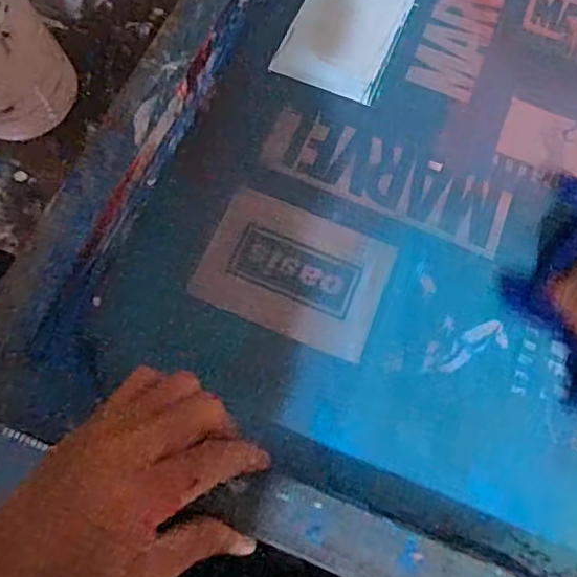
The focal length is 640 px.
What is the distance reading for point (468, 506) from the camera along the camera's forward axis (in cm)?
38.2

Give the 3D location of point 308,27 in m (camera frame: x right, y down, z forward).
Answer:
(0.016, -0.199, 0.459)

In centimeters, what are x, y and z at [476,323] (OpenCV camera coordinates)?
(11.9, 1.8, 40.7)

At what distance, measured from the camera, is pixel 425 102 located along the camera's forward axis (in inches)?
17.60

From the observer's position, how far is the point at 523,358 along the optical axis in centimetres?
40.5

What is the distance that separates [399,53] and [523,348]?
226 millimetres

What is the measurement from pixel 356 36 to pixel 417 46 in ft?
0.154

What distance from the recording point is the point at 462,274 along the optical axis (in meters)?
0.415

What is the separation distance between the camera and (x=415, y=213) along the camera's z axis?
0.425 meters

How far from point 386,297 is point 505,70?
0.200 meters

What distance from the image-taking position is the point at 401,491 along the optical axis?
0.378 meters

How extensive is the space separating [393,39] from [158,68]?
180mm

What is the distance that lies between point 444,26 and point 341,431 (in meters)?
0.304

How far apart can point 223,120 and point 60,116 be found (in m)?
0.134

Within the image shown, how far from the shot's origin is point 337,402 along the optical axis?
0.388 m

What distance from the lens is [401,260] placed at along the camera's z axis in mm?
415

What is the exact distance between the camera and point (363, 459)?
380 mm

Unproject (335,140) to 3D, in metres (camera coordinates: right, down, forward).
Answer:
(0.034, -0.105, 0.435)
